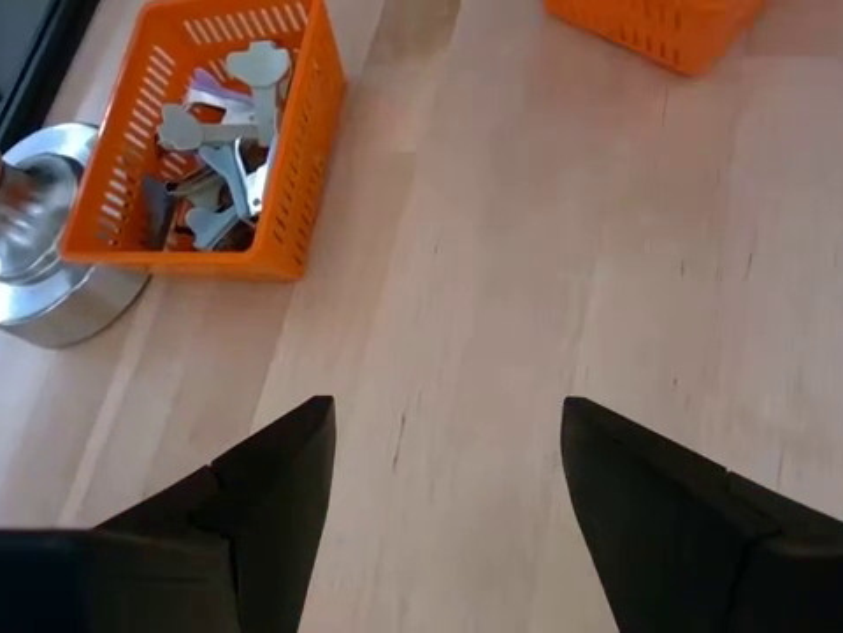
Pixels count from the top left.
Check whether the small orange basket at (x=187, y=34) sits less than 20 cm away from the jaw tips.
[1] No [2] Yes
1

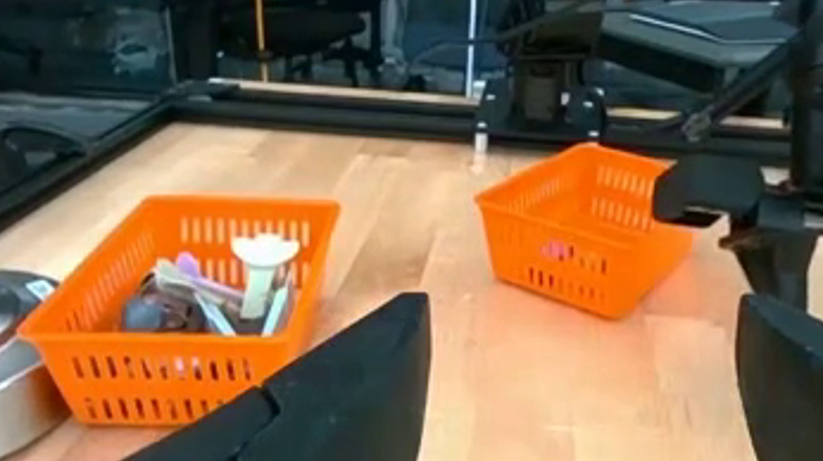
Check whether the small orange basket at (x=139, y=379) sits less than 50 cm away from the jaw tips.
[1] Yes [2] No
1

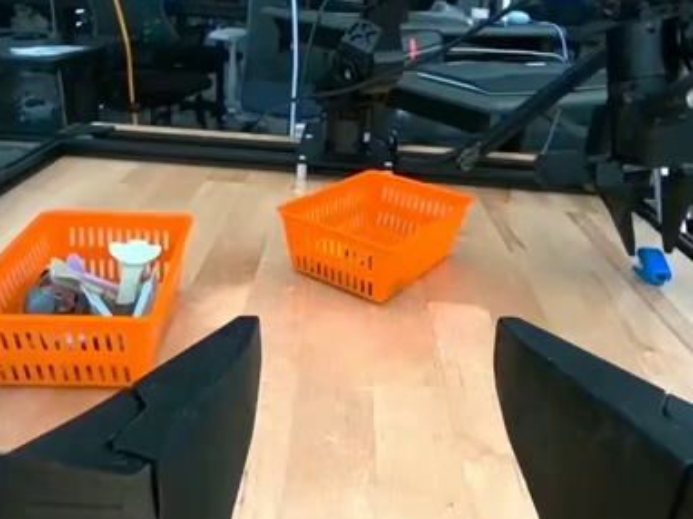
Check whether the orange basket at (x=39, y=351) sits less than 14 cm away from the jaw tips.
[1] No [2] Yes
1

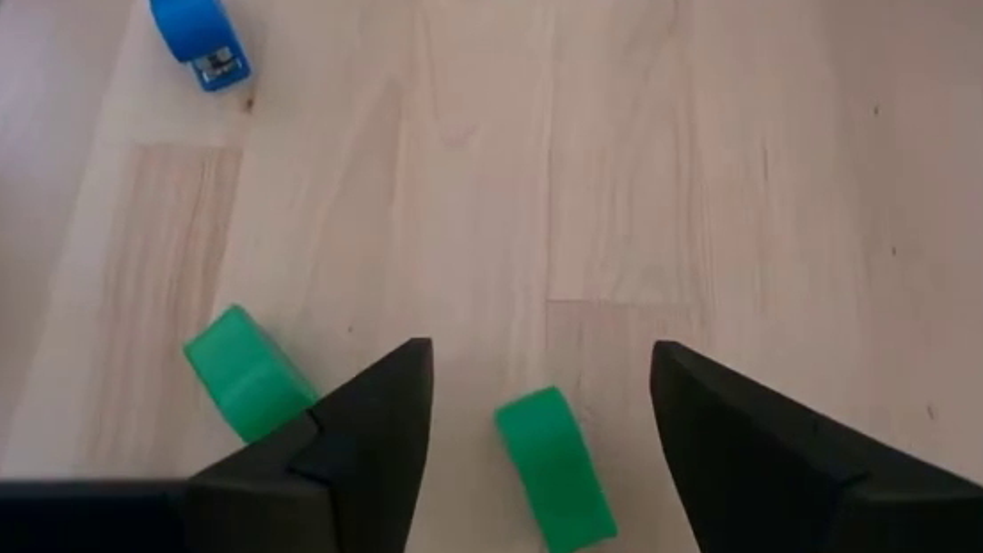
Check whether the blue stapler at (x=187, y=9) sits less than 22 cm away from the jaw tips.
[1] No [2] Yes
2

